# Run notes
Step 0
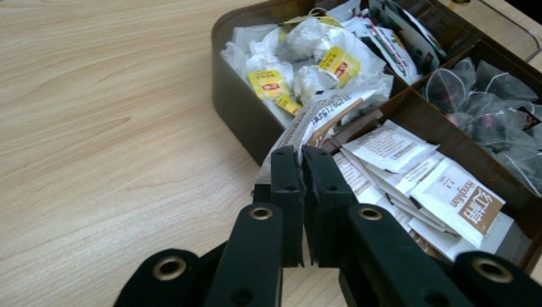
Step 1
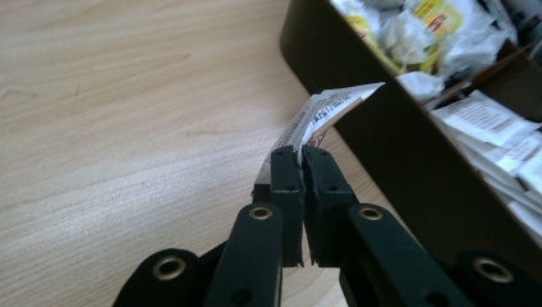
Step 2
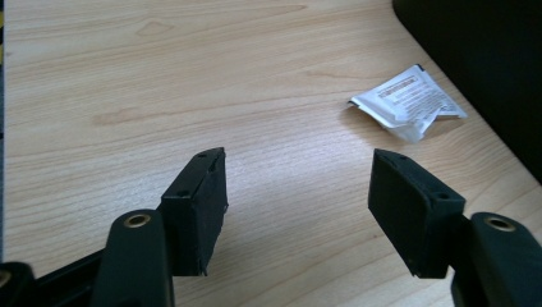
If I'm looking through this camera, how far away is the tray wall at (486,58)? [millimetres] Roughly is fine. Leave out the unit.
156
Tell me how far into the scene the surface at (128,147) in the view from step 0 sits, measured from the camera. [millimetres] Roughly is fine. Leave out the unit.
207
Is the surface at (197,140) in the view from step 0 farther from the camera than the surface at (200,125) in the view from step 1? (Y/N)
Y.
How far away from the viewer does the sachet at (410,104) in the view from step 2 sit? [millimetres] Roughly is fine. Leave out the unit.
153
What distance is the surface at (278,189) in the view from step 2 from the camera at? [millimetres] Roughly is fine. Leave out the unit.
130
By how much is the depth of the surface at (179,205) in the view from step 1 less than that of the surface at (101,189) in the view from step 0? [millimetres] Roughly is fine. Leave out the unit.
39
